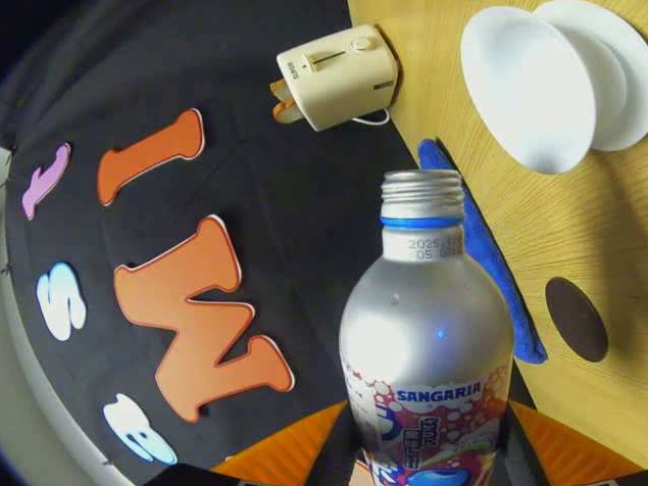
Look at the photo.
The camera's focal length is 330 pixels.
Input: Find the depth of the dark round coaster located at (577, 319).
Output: Approximately 0.20 m
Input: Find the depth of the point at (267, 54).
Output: Approximately 0.54 m
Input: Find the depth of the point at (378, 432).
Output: Approximately 0.09 m
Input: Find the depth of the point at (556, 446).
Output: Approximately 0.07 m
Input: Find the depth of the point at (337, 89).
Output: Approximately 0.41 m
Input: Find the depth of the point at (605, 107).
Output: Approximately 0.07 m
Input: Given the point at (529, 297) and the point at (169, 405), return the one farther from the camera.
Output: The point at (169, 405)
